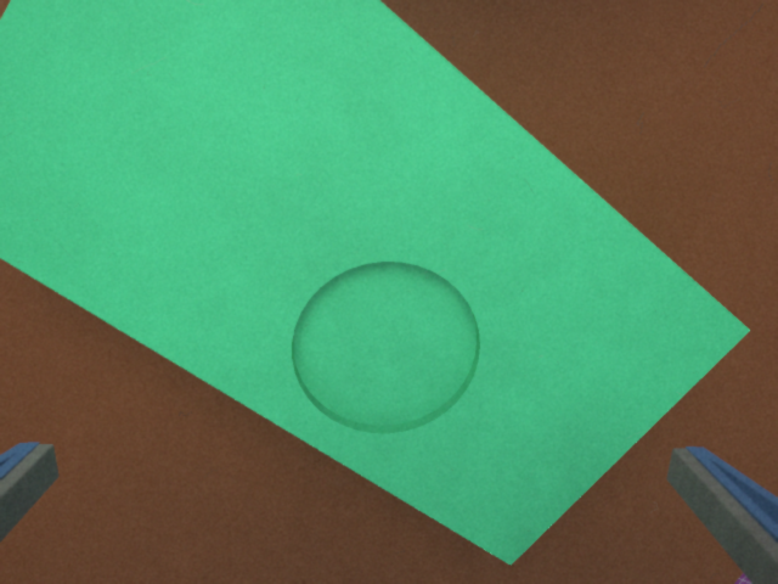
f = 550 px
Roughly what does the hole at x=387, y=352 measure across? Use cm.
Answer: 4.4 cm
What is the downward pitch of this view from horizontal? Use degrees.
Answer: 70 degrees
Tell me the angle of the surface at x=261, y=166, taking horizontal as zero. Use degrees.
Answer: 0 degrees
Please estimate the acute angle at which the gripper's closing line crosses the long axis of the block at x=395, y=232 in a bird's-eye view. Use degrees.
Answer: 37 degrees
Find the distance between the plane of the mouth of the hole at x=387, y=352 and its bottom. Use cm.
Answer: 0.4 cm
